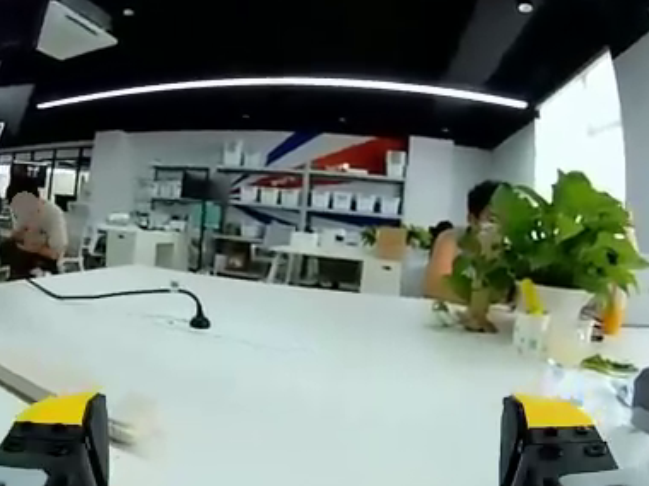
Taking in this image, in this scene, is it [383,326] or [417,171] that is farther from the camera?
[417,171]

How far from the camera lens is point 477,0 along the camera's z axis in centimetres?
211.4

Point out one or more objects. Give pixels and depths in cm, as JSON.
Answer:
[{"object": "potted plant", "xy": [559, 248], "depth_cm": 58.4}]

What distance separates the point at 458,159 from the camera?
5.11 meters

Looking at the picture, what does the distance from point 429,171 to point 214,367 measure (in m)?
5.11

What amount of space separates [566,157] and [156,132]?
5818 mm

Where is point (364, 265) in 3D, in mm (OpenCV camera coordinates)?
(321, 178, 2866)

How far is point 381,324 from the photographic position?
30.29 inches

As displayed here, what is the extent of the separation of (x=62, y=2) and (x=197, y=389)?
10.470 feet

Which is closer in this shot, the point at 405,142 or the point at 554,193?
the point at 554,193

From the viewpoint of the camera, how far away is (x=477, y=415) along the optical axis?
35.5 cm

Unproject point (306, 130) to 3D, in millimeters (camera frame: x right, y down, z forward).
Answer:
(-265, -1723, 5307)

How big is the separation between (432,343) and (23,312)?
30.04 inches

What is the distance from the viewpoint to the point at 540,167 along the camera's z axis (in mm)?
3564

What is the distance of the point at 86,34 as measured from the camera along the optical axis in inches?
91.00

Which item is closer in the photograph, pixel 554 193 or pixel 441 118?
pixel 554 193

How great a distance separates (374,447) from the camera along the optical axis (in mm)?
291

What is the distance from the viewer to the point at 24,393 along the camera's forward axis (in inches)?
9.39
